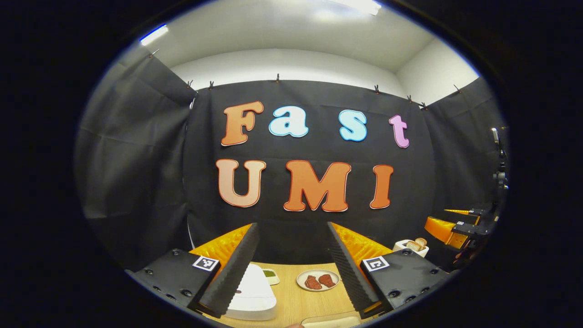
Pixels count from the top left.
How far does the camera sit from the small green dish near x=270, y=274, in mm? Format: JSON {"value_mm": 539}
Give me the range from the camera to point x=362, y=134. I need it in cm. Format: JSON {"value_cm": 79.5}
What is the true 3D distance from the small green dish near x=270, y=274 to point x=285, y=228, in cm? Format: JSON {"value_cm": 32.1}
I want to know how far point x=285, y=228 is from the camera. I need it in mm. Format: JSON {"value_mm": 761}
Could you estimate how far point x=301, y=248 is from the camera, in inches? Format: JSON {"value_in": 29.2}
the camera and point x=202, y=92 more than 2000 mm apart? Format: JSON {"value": false}
